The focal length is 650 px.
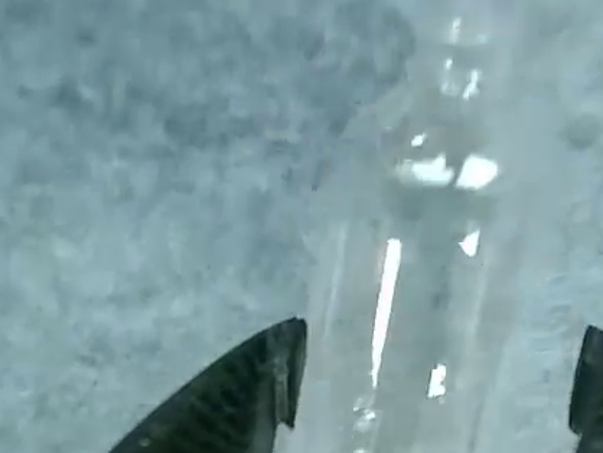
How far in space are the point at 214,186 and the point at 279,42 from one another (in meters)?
0.033

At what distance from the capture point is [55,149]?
5.52 inches

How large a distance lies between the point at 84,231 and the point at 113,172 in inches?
0.60

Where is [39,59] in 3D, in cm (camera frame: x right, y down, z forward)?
(-5.1, -3.3, 13.4)

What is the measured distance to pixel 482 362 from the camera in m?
0.152

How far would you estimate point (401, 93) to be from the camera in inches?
5.20

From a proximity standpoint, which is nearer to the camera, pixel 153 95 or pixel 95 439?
pixel 153 95

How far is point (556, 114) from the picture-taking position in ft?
0.433

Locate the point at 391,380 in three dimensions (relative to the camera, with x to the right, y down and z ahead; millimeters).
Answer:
(22, 37, 154)

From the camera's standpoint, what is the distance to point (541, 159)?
0.443 feet

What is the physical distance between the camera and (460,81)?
0.429ft

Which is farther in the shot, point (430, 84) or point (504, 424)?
point (504, 424)

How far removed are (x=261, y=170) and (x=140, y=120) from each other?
0.086 feet

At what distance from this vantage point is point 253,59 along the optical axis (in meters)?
0.132

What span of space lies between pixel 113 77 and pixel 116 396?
74 mm

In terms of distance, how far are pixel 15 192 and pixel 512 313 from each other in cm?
11.2

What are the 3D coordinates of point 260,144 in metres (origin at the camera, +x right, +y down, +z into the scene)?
(-0.009, -0.017, 0.137)

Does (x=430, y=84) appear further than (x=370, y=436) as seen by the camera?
No

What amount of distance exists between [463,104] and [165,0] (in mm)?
63

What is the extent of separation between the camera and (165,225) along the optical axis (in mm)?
145

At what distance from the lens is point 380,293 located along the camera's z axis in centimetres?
14.7
